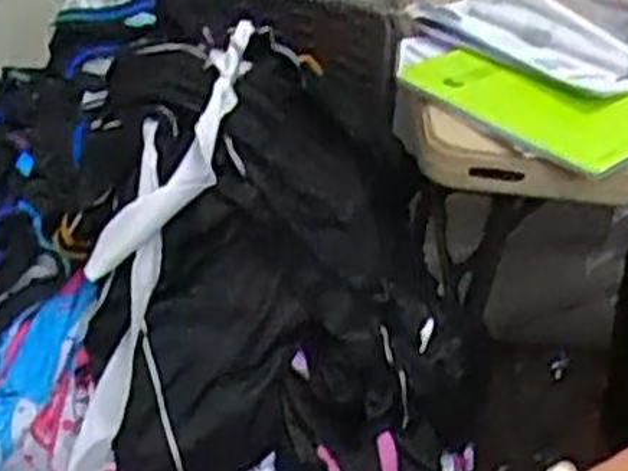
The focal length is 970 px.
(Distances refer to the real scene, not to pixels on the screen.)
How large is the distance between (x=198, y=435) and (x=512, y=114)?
1.542 feet

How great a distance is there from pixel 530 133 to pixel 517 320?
2.618 ft

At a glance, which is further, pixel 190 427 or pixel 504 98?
pixel 504 98

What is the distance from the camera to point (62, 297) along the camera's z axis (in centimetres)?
78.7

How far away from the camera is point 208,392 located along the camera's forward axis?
0.80 meters

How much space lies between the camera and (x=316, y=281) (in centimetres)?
86.8

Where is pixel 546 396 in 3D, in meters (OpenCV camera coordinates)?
(0.416, 0.289, 1.762)

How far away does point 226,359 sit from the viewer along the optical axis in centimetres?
81.4

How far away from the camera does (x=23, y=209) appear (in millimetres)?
821

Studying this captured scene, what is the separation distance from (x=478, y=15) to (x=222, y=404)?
0.61 m

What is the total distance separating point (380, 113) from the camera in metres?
1.05

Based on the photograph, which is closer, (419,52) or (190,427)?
(190,427)

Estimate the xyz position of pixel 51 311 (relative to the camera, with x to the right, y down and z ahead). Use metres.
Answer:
(-0.216, 0.063, 0.792)

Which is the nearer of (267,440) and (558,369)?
(267,440)

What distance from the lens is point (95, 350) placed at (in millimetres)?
782

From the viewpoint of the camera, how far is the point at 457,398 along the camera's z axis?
948mm

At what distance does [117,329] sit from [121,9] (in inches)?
13.46

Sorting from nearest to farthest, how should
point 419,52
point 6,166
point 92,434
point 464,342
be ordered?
point 92,434, point 6,166, point 464,342, point 419,52

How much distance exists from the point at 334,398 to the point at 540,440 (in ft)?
3.25

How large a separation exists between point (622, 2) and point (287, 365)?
0.76 meters

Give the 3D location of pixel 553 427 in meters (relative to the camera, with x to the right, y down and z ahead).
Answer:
(0.430, 0.344, 1.766)

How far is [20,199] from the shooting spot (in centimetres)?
82.5

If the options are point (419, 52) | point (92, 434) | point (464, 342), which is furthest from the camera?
point (419, 52)
